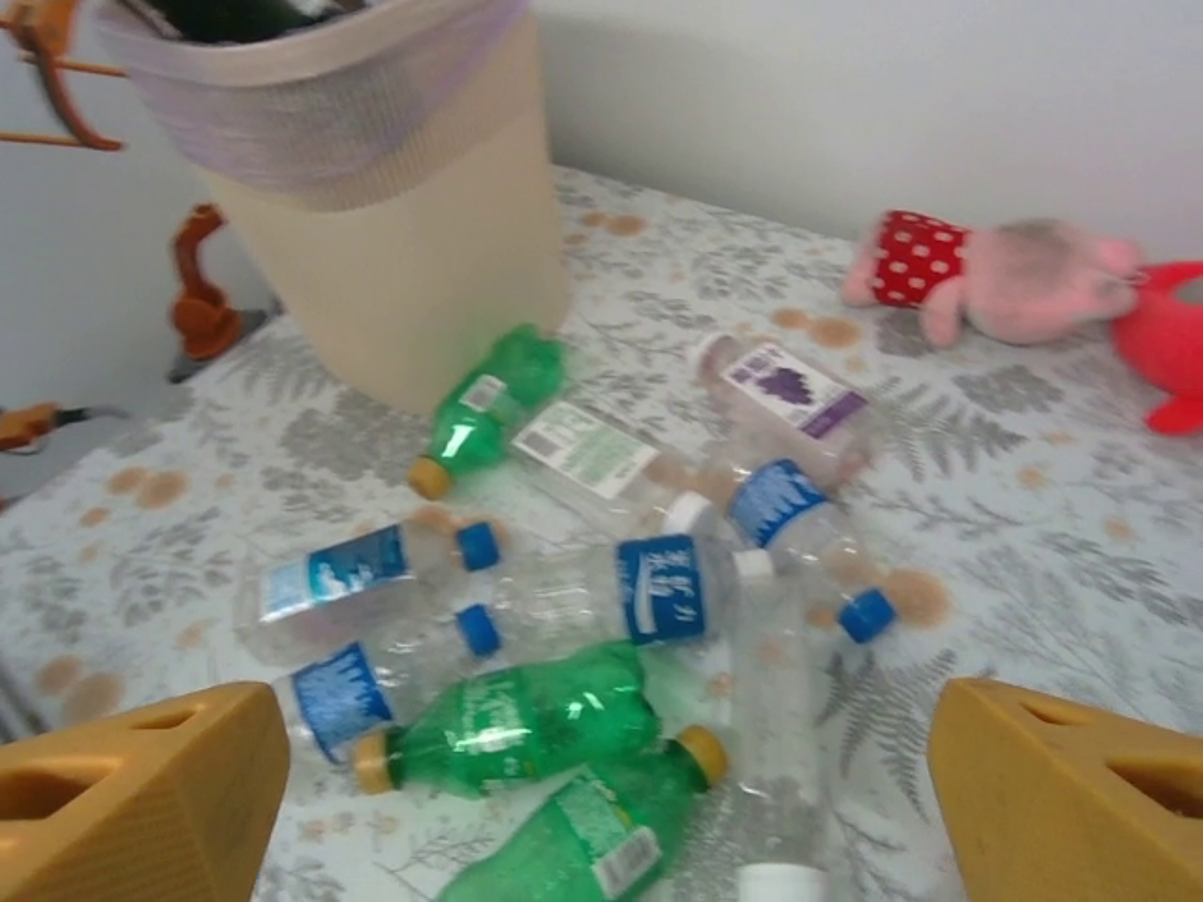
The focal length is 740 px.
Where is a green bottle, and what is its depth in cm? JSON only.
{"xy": [499, 395], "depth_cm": 54.2}
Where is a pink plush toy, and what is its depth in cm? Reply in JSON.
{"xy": [1029, 280], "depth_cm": 52.8}
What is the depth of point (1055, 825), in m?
0.07
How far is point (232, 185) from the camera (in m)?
0.43
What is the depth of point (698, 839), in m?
0.38
